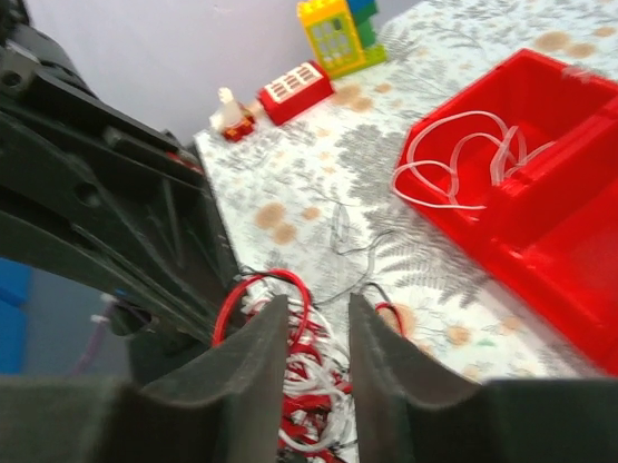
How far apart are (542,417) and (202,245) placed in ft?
0.609

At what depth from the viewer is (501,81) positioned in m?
0.420

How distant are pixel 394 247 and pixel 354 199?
0.282ft

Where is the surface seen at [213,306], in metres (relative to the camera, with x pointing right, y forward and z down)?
(-0.038, 0.174, 0.030)

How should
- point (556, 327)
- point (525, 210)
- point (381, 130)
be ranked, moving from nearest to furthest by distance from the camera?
point (556, 327)
point (525, 210)
point (381, 130)

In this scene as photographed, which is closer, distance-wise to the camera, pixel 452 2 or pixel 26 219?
pixel 26 219

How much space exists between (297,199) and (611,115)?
0.321 metres

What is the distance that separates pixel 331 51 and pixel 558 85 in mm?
327

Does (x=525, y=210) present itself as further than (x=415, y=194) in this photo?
No

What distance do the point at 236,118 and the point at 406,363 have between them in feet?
1.996

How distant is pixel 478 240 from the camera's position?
0.354m

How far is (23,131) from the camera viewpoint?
0.484 ft

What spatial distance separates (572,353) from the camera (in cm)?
31.5

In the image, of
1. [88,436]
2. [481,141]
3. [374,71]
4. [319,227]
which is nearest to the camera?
[88,436]

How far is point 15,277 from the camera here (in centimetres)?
61.4

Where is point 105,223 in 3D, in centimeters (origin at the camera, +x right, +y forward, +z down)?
(-7.5, 16.4, -0.3)

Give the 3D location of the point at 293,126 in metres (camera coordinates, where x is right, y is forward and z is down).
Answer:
(-0.022, 0.627, -0.148)

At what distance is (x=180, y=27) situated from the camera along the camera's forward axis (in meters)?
0.661

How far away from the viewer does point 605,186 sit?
378 mm

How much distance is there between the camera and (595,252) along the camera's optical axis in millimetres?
353

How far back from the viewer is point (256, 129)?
0.656 m

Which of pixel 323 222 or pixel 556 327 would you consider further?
pixel 323 222

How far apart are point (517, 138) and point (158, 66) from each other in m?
0.530
